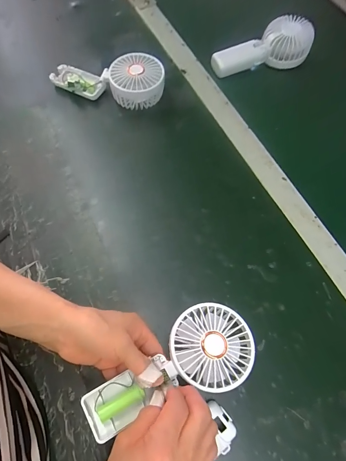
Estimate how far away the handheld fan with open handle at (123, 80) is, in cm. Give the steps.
Edge pixels: (50, 80), (164, 80)
True span ~ 18.6 cm
Span in pixels = 164 - 50 = 114 px
Focal length ~ 270 px
Depth = focal length * true span / span in pixels = 270 * 18.6 / 114 = 44.1 cm
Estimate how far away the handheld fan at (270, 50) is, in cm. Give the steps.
Edge pixels: (219, 78), (313, 25)
True span ~ 18.8 cm
Span in pixels = sqrt((313 - 219)**2 + (78 - 25)**2) = 108 px
Depth = focal length * true span / span in pixels = 270 * 18.8 / 108 = 47.0 cm
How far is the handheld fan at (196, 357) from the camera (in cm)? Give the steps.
Edge pixels: (80, 403), (251, 332)
True span ~ 18.6 cm
Span in pixels = sqrt((251 - 80)**2 + (403 - 332)**2) = 185 px
Depth = focal length * true span / span in pixels = 270 * 18.6 / 185 = 27.1 cm
